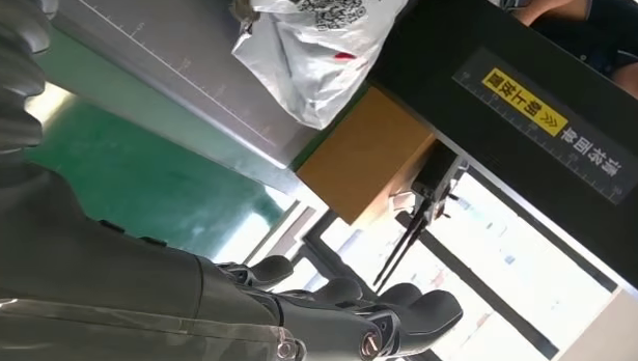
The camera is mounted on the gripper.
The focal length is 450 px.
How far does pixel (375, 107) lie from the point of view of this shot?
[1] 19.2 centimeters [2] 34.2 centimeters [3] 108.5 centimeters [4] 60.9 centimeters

4

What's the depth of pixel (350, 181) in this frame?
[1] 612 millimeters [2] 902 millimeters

1

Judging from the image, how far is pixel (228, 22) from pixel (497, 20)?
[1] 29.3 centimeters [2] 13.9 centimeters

1

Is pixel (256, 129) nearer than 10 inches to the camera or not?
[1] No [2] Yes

1

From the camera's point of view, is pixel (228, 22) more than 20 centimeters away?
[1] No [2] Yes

2

